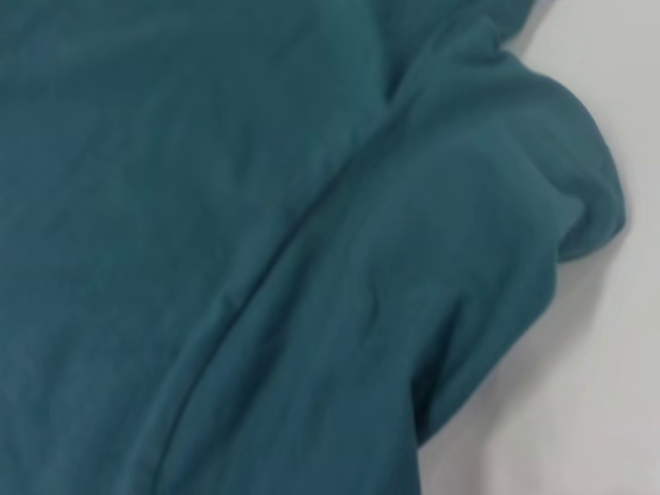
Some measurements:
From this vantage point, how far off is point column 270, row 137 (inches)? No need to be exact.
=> about 9 in
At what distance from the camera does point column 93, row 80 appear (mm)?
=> about 234 mm
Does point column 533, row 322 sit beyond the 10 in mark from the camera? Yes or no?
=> no
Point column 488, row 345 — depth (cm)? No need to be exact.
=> about 21 cm
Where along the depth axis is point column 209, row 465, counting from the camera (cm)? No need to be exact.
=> about 20 cm
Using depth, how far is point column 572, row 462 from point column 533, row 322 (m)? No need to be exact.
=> about 0.05 m
